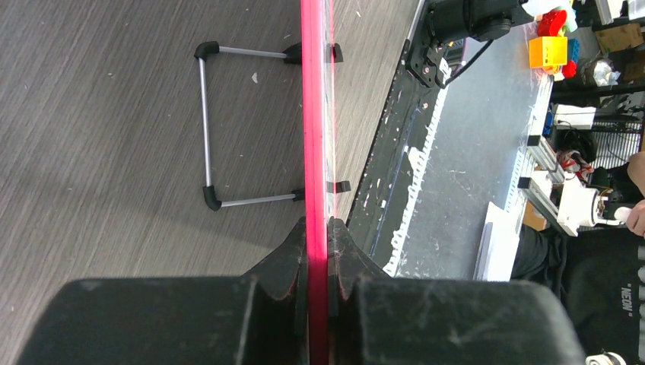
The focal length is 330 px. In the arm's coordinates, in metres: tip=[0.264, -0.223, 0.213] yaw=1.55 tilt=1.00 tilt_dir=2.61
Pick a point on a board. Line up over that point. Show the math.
Board: pixel (321, 65)
Going straight down, the gripper lands at: (187, 195)
Offset right in the image: about -0.034 m, after correcting for the viewing angle (in raw pixels, the point is right of the landing spot)
Offset up in the image: about 0.053 m
Image right, in the arm's axes = (cos(yaw), sin(yaw)) = (cos(1.55), sin(1.55)) = (0.021, 1.000)
Image up, in the arm's axes = (-sin(yaw), cos(yaw)) = (-1.000, 0.021)
Move = offset right * image right + offset up * image up = -0.034 * (0.021, 1.000) + 0.053 * (-1.000, 0.021) = (-0.054, -0.033) m
New position = tip + move = (0.264, -0.223) + (-0.054, -0.033) = (0.210, -0.256) m
Distance to move = sqrt((-0.054)^2 + (-0.033)^2) = 0.063 m
Lined up to begin with (within 0.02 m)? 0.063 >= 0.02, so no
